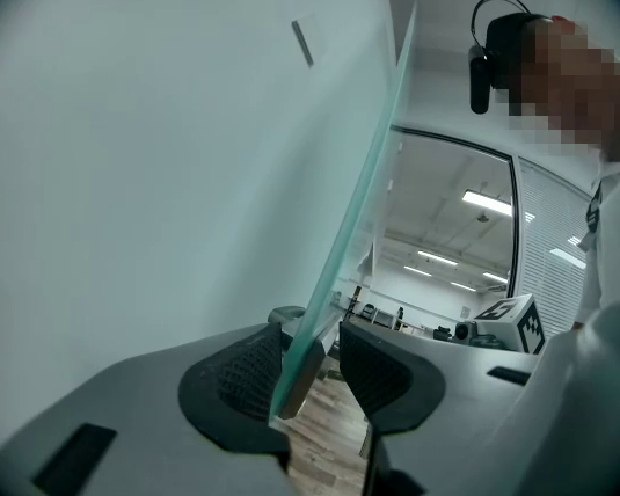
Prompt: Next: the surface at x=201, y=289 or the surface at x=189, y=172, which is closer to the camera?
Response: the surface at x=189, y=172

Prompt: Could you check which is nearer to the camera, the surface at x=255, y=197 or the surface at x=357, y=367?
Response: the surface at x=357, y=367

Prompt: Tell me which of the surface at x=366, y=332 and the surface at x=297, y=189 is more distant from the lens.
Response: the surface at x=297, y=189

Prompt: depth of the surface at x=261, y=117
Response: approx. 190 millimetres

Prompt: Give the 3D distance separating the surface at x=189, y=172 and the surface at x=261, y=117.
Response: approx. 118 millimetres

